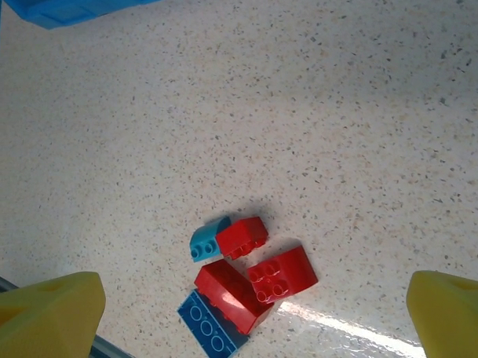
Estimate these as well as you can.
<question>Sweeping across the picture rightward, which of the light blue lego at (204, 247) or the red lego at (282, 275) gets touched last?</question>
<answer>the red lego</answer>
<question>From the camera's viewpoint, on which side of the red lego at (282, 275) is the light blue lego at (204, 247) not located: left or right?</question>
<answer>right</answer>
